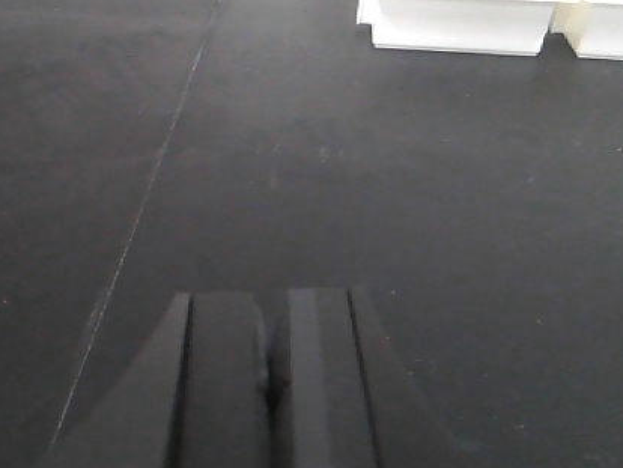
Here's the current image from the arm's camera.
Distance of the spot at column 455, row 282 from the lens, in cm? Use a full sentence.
From where the picture was taken, the spot at column 455, row 282 is about 36.8 cm away.
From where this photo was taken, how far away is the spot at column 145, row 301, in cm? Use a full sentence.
The spot at column 145, row 301 has a depth from the camera of 34.2 cm.
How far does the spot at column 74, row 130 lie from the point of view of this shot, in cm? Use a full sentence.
The estimated depth of the spot at column 74, row 130 from the camera is 45.7 cm.
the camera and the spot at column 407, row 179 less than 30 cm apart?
No
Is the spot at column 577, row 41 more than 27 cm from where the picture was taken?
Yes
